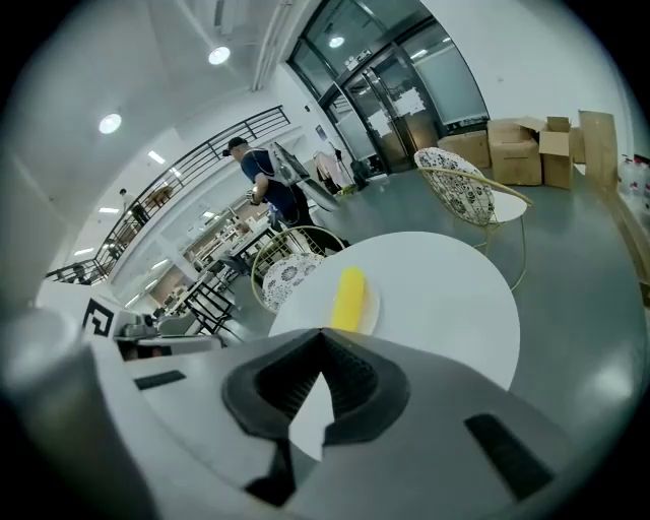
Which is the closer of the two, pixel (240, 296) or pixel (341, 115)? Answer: Pixel (240, 296)
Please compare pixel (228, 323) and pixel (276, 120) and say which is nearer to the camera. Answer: Pixel (228, 323)
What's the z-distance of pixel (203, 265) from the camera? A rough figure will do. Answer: 3.7 m
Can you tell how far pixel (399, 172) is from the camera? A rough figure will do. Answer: 3.3 m
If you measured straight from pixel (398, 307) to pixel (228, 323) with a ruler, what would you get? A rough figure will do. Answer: 2.6 m
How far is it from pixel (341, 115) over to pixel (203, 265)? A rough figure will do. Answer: 5.6 m
